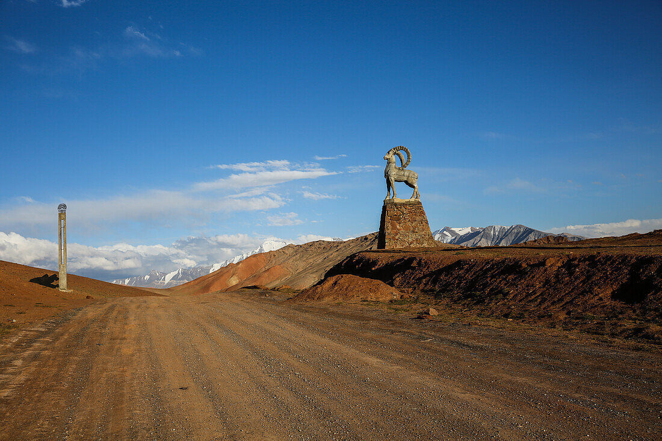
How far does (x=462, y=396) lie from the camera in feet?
21.2

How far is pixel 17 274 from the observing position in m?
40.3

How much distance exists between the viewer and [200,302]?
76.7ft

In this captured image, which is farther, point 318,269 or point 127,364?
point 318,269

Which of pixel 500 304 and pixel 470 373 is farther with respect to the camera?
pixel 500 304

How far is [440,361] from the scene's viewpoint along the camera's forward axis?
8.52m

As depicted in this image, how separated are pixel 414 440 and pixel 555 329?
8115 mm

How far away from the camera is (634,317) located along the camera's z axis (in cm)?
1098

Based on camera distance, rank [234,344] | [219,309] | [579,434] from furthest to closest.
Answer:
[219,309], [234,344], [579,434]

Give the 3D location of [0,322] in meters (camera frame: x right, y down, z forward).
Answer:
(-11.99, 3.72, 14.65)

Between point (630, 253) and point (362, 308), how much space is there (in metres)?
10.3

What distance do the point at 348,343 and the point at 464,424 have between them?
17.8ft

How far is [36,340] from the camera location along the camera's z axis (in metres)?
11.8

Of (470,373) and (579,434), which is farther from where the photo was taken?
(470,373)

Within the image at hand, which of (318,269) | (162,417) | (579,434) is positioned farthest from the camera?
(318,269)

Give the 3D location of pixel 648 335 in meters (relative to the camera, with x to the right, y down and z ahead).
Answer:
(7.53, 2.73, 9.56)

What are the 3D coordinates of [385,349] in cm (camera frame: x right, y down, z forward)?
(133, 315, 982)

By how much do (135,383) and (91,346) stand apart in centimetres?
440

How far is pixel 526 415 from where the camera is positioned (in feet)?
18.4

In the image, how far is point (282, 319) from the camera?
616 inches

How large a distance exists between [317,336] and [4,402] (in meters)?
7.23

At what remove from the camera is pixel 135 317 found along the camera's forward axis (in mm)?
16828

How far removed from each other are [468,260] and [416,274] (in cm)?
322
